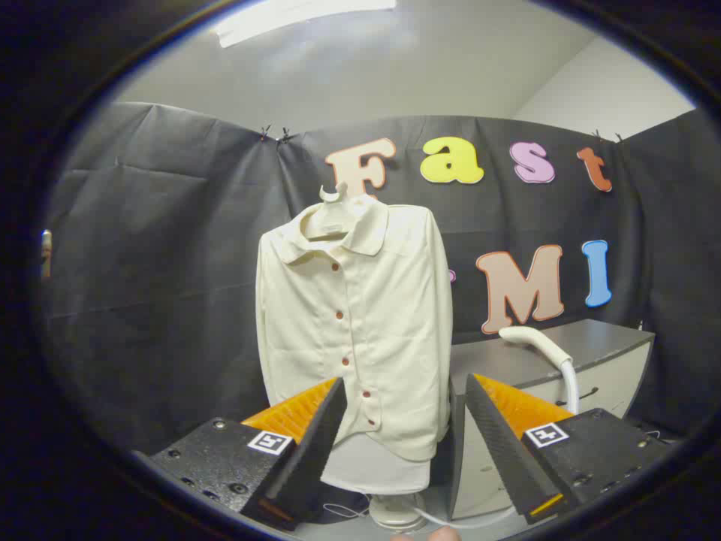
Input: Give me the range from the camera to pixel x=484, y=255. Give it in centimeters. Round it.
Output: 75 centimeters
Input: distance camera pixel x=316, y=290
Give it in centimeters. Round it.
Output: 47 centimeters
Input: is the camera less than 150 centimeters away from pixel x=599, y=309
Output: yes
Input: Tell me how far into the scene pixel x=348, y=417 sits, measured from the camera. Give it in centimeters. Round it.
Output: 40 centimeters
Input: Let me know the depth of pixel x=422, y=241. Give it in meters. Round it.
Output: 0.44 meters
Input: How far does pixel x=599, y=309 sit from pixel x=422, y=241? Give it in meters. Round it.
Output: 0.90 meters
